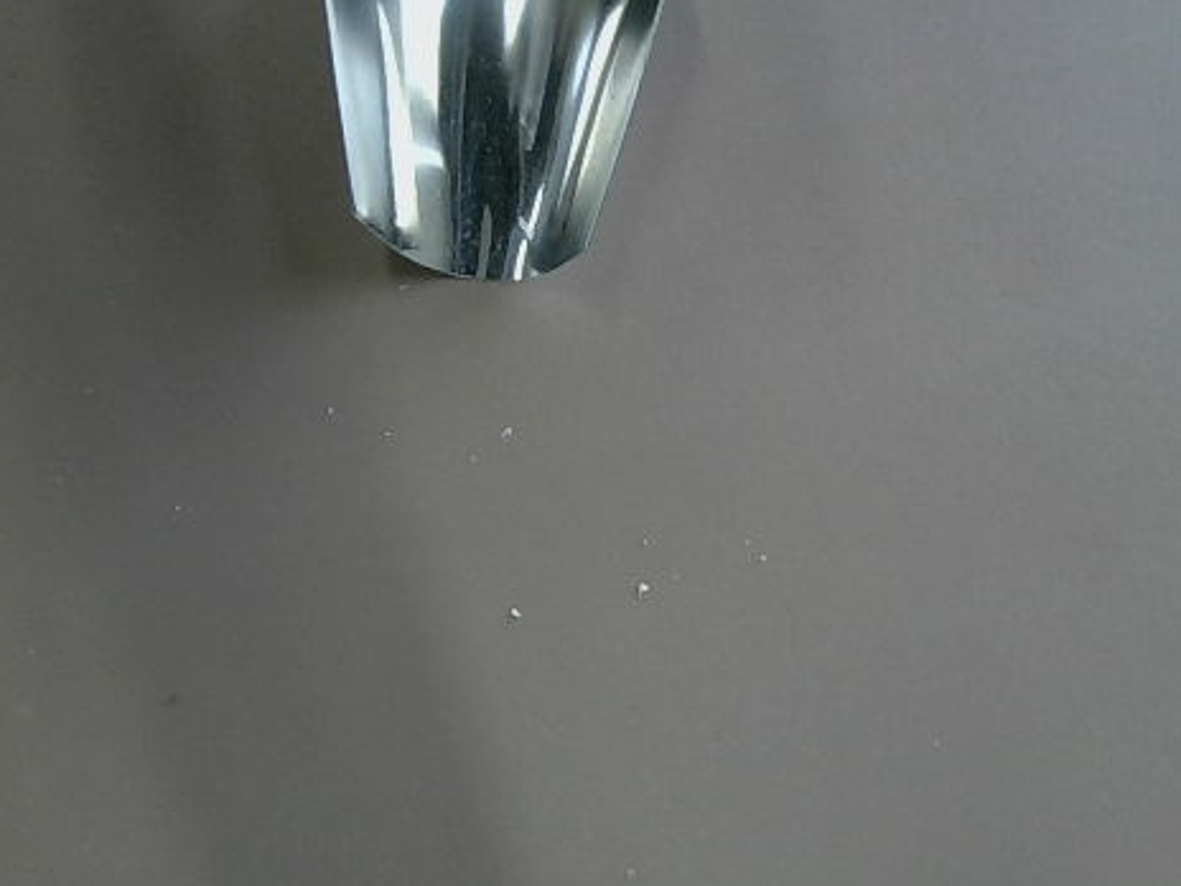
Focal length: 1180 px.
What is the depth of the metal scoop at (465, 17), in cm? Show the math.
Physical size: about 9.1 cm
Opposite edges: (327, 17), (657, 17)
Size in pixels = 657 - 327 = 330 px
Depth = focal length * physical size / size in pixels = 1180 * 9.1 / 330 = 32.5 cm
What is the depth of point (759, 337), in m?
0.360
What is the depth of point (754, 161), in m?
0.360
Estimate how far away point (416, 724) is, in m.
0.358
